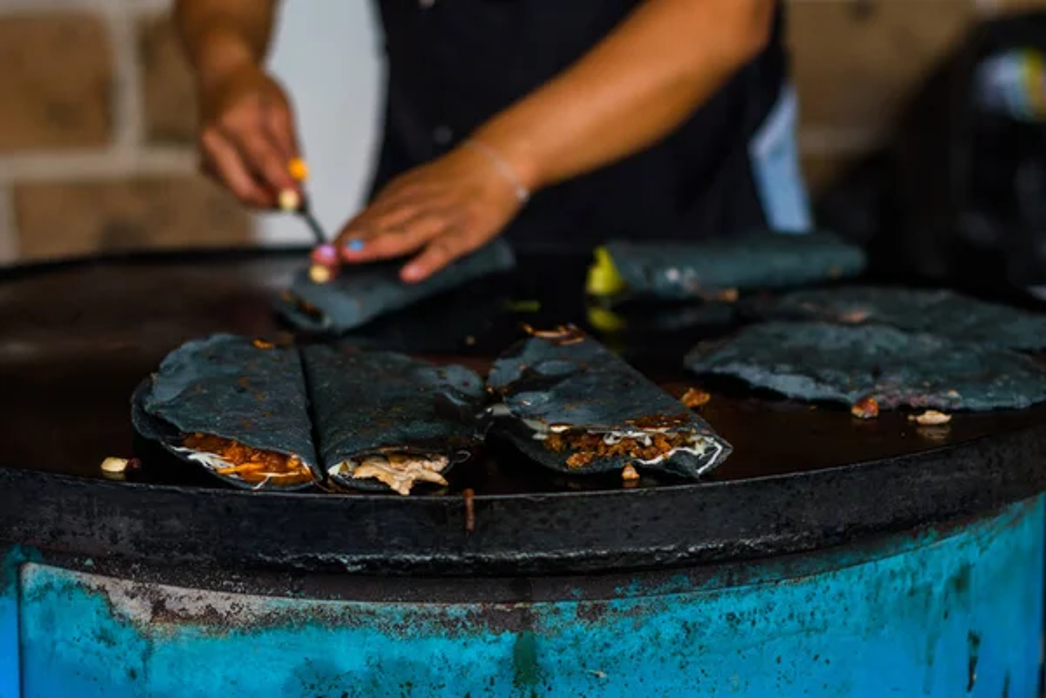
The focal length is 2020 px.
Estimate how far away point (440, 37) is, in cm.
195.5
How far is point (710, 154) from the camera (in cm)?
196.5
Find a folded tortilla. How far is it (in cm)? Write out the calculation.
Position in the image: (722, 264)
Edge pixels: (590, 274), (862, 257)
Size in the image = √((862 − 590)² + (274 − 257)²) = 273 px
Physical size ≈ 22.0 cm
Depth = focal length × physical size / size in the image = 2020 × 22.0 / 273 = 162.8 cm
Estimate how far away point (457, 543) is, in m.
1.174
